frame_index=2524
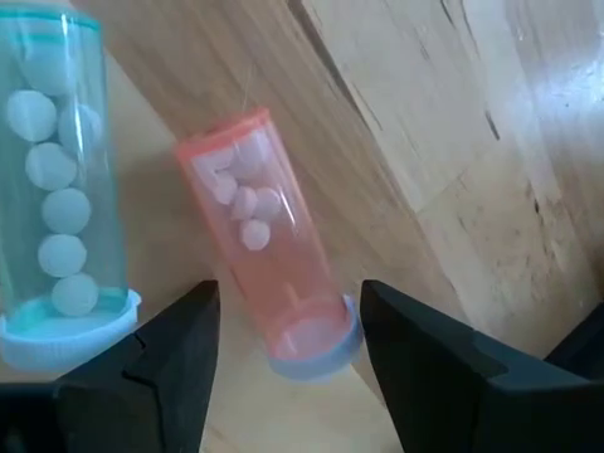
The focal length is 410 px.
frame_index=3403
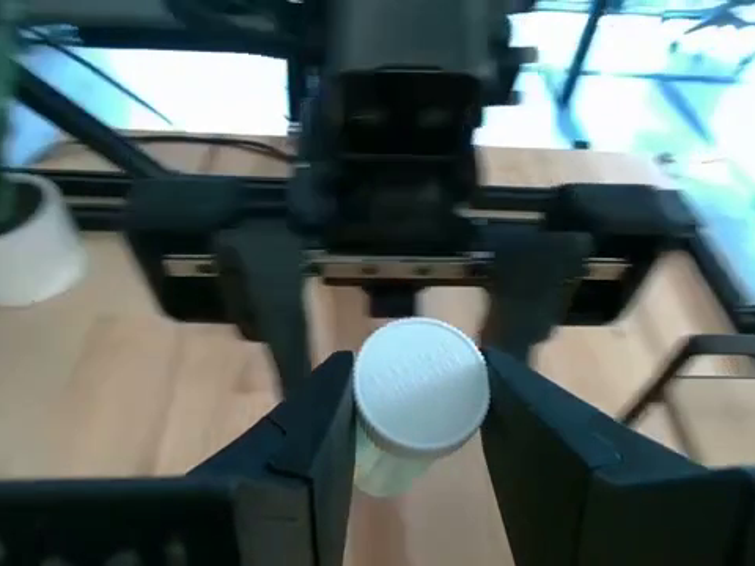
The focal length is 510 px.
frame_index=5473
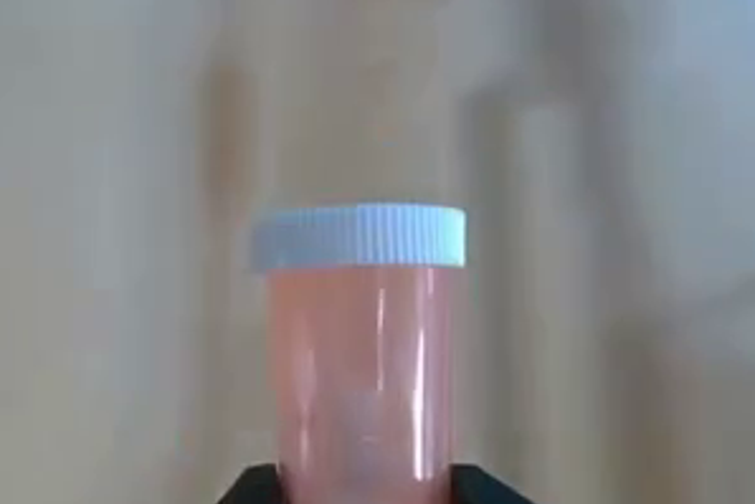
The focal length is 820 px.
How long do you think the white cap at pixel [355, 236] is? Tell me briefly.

2.6 cm end to end.

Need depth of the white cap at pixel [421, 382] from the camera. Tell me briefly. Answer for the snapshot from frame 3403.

About 9.2 cm from the camera.

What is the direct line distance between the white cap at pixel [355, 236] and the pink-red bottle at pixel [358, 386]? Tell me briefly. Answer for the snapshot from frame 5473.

~1.7 cm

